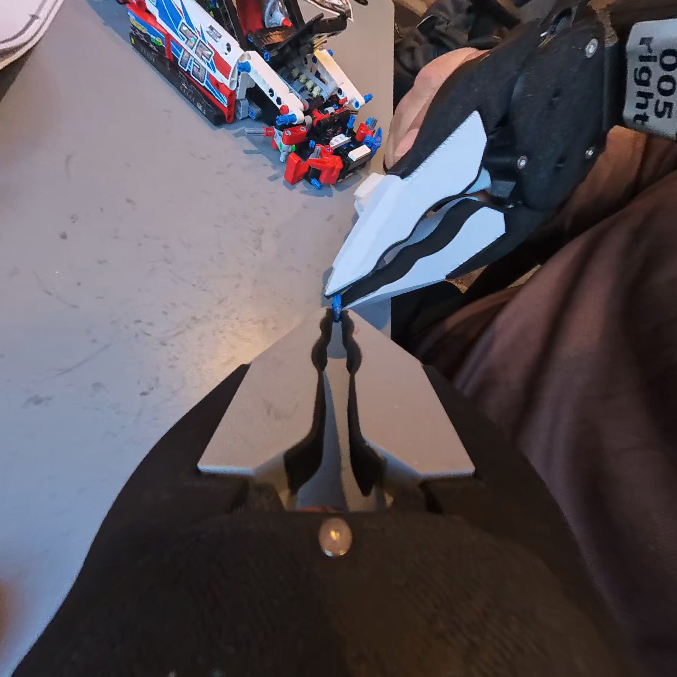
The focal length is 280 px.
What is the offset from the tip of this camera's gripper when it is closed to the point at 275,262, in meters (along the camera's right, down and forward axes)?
(-0.045, -0.040, 0.054)

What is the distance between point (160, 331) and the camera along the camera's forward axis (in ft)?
0.529

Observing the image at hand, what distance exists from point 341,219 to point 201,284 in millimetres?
131

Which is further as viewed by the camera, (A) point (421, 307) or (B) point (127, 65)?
(A) point (421, 307)

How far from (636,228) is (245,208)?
0.891ft

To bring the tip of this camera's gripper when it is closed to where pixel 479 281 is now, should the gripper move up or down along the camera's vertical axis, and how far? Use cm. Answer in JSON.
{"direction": "up", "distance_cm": 6.5}

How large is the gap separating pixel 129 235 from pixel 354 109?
0.234 meters

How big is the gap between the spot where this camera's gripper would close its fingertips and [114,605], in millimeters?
127

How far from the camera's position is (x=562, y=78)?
12.0 cm

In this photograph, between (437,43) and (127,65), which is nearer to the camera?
(127,65)

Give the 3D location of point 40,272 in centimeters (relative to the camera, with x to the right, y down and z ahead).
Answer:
(-15.9, -3.5, 15.1)

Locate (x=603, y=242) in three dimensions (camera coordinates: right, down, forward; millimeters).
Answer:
(188, -68, 201)

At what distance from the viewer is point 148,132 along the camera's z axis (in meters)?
0.208

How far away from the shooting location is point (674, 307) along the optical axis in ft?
0.495

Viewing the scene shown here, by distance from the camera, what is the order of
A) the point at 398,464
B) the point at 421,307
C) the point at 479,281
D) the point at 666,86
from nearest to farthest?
1. the point at 398,464
2. the point at 666,86
3. the point at 421,307
4. the point at 479,281

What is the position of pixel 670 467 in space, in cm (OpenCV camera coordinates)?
(14.8, 5.8, 12.7)

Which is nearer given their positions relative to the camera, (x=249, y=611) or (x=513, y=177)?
(x=249, y=611)

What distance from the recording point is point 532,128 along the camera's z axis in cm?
12.7

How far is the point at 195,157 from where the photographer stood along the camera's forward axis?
0.704ft

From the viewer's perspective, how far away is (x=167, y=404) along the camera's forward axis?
150mm

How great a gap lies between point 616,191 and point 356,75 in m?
0.306

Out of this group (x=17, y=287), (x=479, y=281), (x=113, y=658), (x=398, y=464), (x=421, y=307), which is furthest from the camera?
(x=479, y=281)

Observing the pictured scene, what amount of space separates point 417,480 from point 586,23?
18.3 centimetres

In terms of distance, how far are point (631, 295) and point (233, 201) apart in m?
0.268

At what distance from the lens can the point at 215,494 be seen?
6.0 centimetres

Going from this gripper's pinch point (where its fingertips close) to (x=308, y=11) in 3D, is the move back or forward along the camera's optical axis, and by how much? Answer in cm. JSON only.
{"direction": "forward", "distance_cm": 20.7}

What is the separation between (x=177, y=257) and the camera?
7.12 inches
